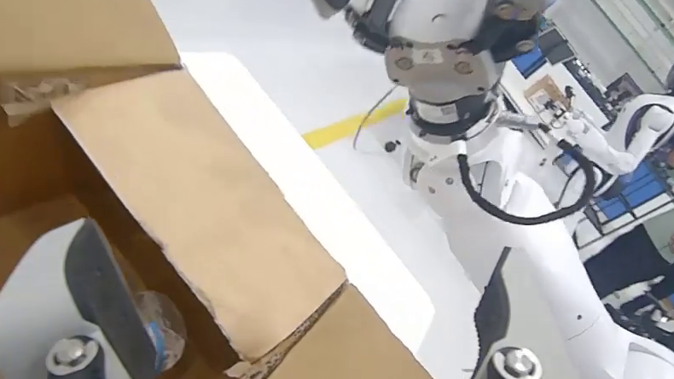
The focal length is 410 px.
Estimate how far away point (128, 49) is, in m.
0.311
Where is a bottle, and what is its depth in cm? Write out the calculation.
Location: (161, 317)
Opposite edges: (152, 291), (176, 362)
Apparent size = √((176 - 152)² + (362 - 291)²) = 75 px
Real size ≈ 6.3 cm
Depth = focal length · real size / apparent size = 410 · 6.3 / 75 = 34.4 cm
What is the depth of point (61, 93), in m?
0.280
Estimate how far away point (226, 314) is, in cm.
26.7
